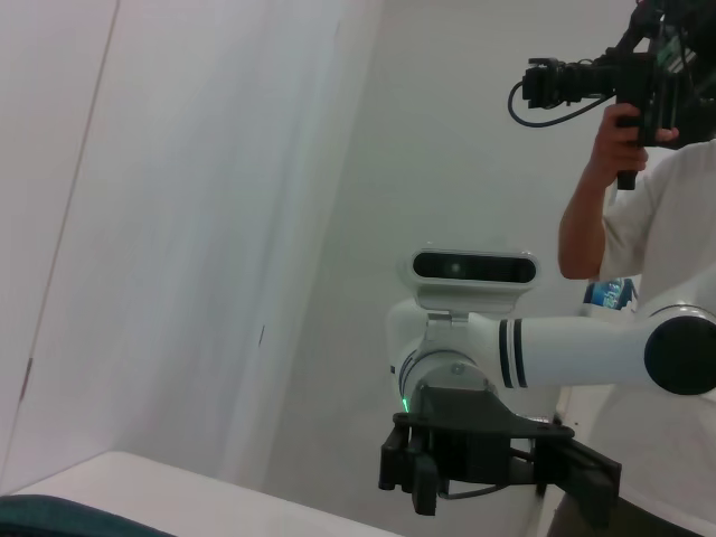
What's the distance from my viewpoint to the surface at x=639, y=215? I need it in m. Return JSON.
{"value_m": 1.04}
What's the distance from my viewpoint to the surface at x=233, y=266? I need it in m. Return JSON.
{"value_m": 1.16}
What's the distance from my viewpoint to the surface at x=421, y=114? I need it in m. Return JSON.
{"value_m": 1.78}
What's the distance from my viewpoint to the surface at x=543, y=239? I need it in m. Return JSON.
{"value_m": 1.76}
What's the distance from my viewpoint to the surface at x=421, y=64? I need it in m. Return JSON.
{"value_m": 1.78}
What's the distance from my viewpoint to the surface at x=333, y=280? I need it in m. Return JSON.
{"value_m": 1.81}
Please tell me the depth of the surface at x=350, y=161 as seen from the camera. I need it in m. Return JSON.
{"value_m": 1.80}
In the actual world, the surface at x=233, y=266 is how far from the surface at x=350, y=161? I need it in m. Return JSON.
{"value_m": 0.73}
